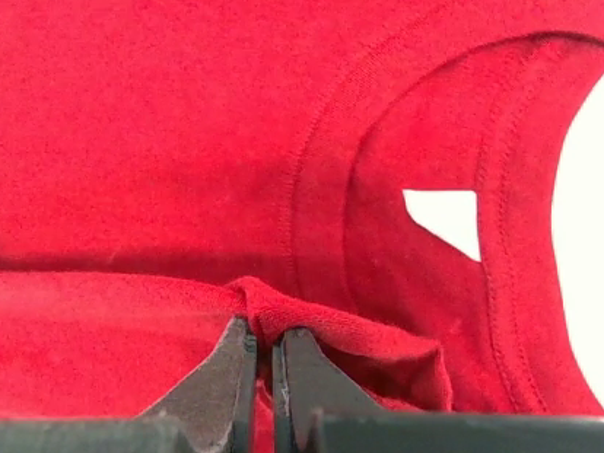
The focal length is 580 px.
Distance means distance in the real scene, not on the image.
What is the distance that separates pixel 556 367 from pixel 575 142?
3.06 inches

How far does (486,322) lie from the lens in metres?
0.203

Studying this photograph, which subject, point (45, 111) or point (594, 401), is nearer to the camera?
point (594, 401)

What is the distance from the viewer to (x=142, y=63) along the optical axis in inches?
9.49

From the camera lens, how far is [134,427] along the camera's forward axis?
0.034 metres

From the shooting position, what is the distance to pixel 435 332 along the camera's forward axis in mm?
207

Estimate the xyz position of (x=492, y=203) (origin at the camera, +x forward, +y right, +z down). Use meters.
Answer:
(0.203, 0.065, -0.008)

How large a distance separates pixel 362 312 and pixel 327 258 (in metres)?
0.024

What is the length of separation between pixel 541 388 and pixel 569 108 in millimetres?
95

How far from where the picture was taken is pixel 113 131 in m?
0.243

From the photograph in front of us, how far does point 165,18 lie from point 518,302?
6.96 inches

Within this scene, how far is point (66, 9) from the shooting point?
0.252m

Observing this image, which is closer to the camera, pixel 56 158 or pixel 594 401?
pixel 594 401

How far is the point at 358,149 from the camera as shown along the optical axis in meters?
0.212

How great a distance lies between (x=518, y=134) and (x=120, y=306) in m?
0.147

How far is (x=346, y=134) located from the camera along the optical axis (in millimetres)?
212

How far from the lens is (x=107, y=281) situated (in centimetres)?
19.6

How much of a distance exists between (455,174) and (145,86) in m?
0.131

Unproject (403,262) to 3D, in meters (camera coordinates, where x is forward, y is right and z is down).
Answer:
(0.211, 0.036, 0.013)

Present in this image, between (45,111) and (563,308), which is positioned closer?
(563,308)

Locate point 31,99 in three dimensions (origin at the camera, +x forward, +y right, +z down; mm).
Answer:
(255, -123, -58)
